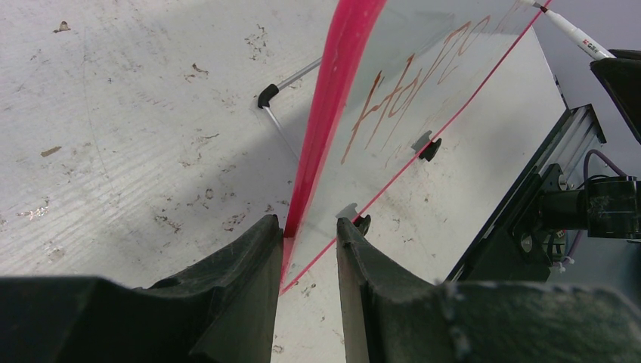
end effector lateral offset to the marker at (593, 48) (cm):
right: 24
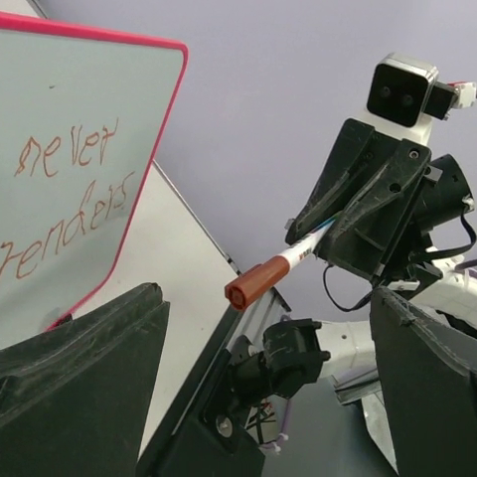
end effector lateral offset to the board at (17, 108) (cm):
left: 13
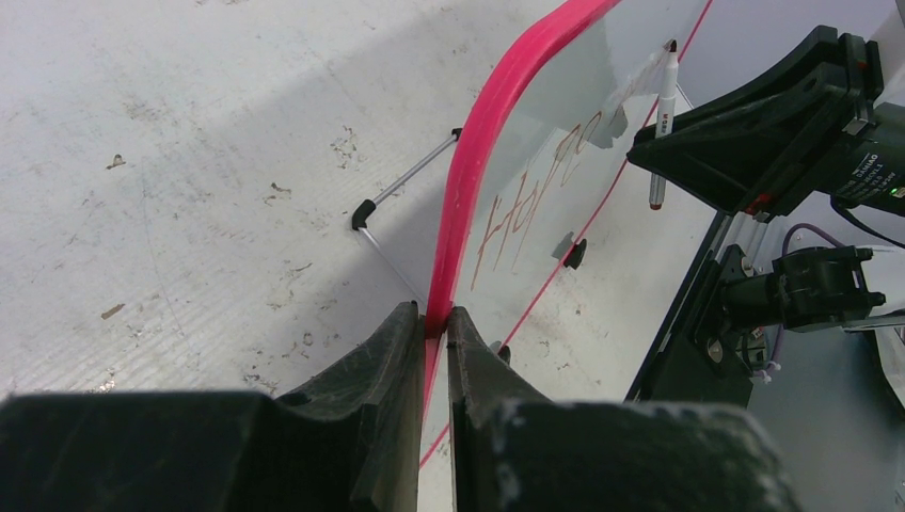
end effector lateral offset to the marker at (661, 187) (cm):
right: 16
